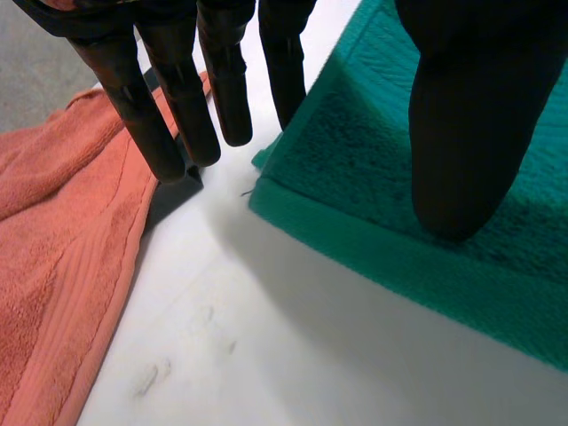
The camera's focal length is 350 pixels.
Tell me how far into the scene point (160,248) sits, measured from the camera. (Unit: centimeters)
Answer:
22.2 centimeters
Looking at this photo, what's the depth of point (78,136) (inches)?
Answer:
12.8 inches
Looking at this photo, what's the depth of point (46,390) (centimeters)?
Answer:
19.3 centimeters
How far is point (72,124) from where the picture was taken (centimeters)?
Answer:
33.4 centimeters
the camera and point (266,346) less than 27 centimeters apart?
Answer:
yes
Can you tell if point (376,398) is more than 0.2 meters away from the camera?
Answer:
no
